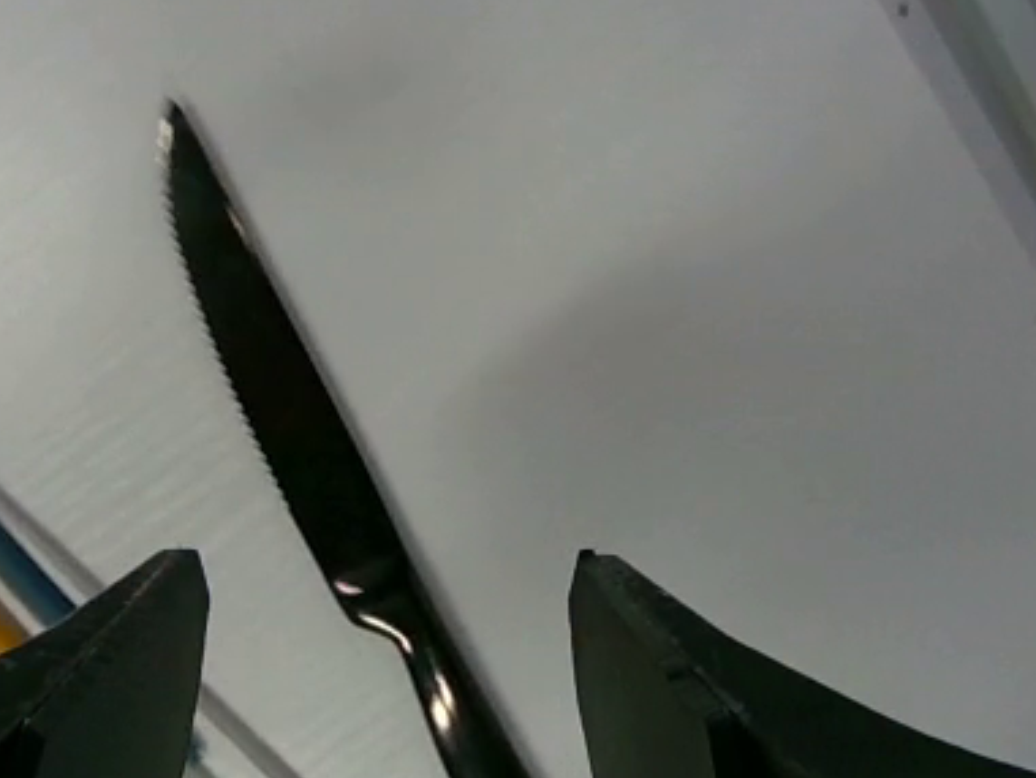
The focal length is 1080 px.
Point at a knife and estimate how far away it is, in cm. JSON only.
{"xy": [311, 450], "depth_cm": 23.4}
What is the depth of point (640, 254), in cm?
22.4
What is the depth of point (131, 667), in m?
0.11
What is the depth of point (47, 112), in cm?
21.8
